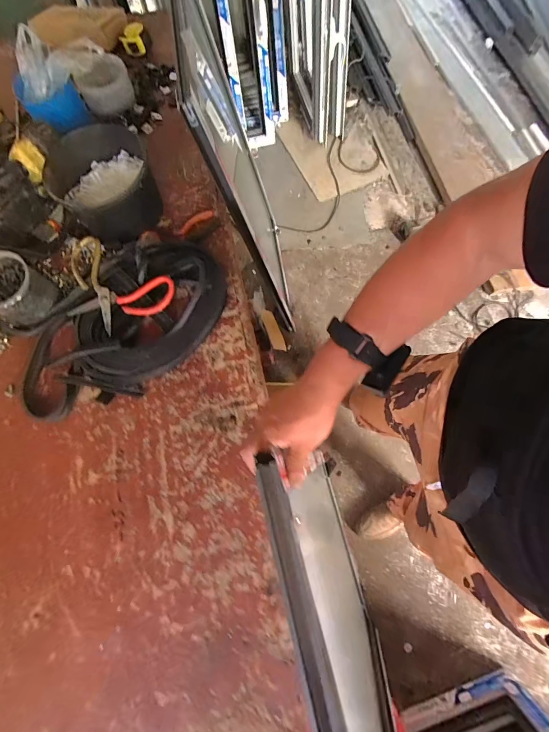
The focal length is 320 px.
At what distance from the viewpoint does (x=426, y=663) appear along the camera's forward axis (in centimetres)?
105.6

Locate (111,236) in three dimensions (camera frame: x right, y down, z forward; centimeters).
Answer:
(-31.2, -24.7, 61.8)

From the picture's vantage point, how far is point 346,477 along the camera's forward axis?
1202mm

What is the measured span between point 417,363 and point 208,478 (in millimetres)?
427

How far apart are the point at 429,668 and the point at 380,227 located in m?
1.67

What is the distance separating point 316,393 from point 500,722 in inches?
54.26

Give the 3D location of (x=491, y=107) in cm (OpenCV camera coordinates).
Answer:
(94.2, -112.2, 140.3)

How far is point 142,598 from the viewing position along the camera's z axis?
463 millimetres

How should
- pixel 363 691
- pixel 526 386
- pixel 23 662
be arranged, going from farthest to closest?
pixel 363 691, pixel 23 662, pixel 526 386

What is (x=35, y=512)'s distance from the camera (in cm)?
49.8

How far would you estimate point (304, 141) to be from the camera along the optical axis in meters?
1.51

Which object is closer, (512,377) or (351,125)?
(512,377)

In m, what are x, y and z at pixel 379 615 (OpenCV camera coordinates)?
(0.354, 0.842, 1.092)

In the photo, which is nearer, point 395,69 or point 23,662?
point 23,662

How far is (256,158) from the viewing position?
1.45 metres

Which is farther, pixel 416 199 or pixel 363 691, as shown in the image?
pixel 416 199

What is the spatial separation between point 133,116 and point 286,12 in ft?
4.05

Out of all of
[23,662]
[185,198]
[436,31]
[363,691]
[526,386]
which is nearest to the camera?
[526,386]

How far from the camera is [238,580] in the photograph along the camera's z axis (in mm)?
462

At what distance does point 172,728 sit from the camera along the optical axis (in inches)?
16.56

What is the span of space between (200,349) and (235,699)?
19.57 inches

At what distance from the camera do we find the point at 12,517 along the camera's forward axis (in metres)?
0.50

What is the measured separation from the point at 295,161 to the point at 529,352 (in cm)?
150.3
